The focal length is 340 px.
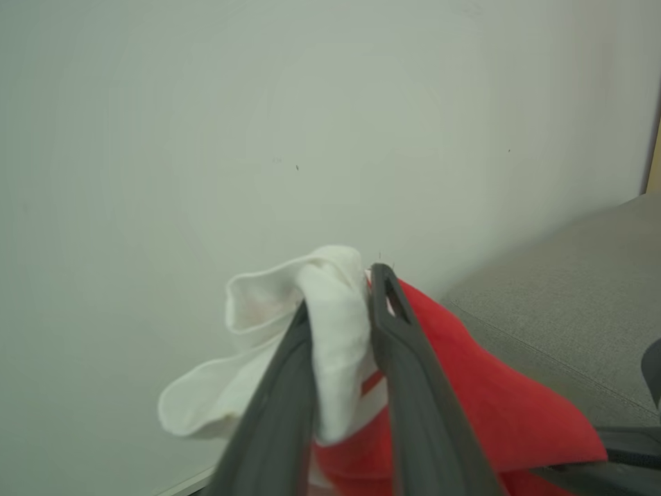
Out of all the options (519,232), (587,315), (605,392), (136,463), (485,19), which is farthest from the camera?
(519,232)

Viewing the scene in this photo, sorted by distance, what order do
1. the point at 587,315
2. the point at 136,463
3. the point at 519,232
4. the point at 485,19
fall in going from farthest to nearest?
the point at 519,232, the point at 485,19, the point at 136,463, the point at 587,315

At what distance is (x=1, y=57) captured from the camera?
1.253 feet

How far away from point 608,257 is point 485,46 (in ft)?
1.659

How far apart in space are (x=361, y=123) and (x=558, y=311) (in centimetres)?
46.3

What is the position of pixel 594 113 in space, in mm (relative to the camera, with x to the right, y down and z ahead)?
(798, -409, 958)

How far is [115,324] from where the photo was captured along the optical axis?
1.655ft

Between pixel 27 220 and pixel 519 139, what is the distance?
0.973m

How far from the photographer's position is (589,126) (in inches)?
37.81

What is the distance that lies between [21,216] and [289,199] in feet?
1.164

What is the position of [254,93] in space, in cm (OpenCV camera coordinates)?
(-11.2, -23.1, 51.7)

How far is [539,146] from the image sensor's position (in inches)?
34.20

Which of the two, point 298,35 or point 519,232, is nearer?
point 298,35

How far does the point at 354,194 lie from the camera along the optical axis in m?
0.642

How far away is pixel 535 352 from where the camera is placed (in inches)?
19.06

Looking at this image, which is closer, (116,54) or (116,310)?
(116,54)

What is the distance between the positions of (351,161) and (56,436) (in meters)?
0.646

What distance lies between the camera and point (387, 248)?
71.4 centimetres

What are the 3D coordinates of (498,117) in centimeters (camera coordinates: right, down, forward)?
(39.4, -30.5, 76.9)

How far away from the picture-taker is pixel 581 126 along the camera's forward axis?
0.943 meters

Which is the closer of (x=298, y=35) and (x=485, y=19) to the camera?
(x=298, y=35)

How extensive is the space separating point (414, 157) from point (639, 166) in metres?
1.155

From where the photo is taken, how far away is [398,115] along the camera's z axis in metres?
0.641
